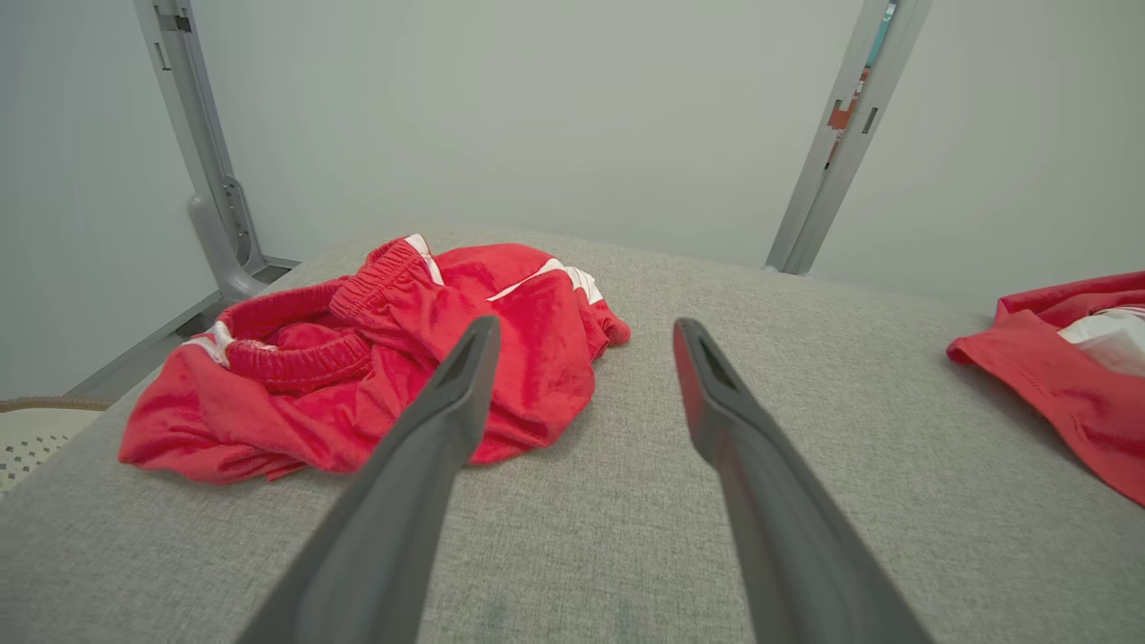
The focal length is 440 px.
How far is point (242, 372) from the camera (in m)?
0.199
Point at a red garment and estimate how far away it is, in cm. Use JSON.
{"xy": [280, 394], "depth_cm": 20.4}
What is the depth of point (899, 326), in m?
0.346
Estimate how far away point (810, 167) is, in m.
0.633
